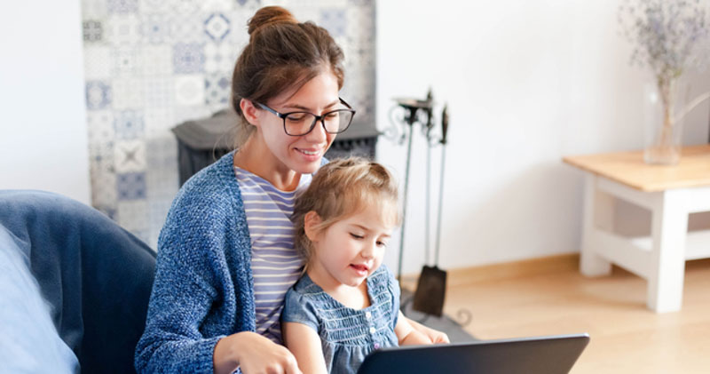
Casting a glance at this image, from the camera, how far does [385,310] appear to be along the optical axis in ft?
5.26

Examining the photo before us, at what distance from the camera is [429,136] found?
3174 millimetres

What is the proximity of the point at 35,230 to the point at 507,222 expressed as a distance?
2.38 m

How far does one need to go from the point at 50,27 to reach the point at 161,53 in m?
0.37

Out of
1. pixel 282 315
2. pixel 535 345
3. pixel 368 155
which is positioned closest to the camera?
pixel 535 345

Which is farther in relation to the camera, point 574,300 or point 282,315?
point 574,300

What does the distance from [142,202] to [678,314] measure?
1996 millimetres

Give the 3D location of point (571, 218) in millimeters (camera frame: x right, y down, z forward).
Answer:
(923, 136, 3621)

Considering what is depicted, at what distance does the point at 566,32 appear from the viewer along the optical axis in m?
3.38

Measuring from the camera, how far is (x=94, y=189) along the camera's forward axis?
2.91 metres

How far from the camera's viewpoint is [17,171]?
2.72m

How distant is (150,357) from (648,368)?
6.17 feet

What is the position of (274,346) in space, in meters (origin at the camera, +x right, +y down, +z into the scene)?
(-0.12, 0.23, 1.23)

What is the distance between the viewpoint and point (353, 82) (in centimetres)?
315

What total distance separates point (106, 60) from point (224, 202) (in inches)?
61.7

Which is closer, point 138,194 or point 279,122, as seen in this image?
point 279,122

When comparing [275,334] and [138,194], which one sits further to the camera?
[138,194]

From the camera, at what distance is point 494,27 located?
10.7 feet

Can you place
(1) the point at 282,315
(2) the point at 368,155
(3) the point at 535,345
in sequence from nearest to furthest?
(3) the point at 535,345 < (1) the point at 282,315 < (2) the point at 368,155

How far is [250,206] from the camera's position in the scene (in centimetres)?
149

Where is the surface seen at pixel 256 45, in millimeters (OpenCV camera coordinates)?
(-171, -246, 1479)

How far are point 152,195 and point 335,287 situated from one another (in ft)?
5.28

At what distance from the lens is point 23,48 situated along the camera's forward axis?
8.75ft
